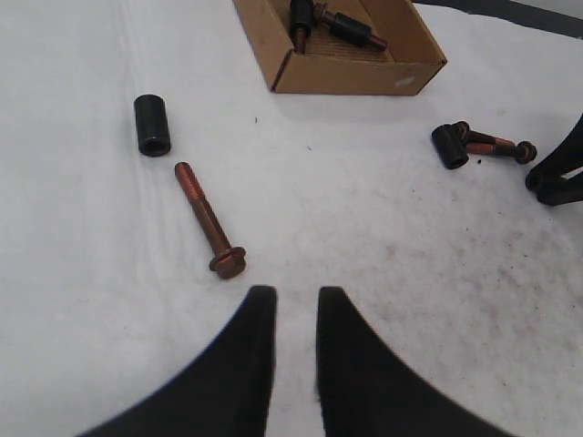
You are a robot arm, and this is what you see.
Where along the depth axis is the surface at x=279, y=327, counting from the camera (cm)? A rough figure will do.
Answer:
~24 centimeters
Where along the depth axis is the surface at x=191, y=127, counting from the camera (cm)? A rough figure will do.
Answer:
~29 centimeters
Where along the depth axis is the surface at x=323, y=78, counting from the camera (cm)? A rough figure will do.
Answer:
~34 centimeters
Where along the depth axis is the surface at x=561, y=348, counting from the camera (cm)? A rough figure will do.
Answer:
~31 centimeters
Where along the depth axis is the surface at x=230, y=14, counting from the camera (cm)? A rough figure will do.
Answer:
~37 centimeters
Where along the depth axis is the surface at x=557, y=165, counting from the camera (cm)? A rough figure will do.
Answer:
~38 centimeters
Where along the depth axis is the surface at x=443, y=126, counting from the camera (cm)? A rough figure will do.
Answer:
~37 centimeters
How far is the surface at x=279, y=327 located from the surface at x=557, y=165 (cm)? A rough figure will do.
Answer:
~29 centimeters
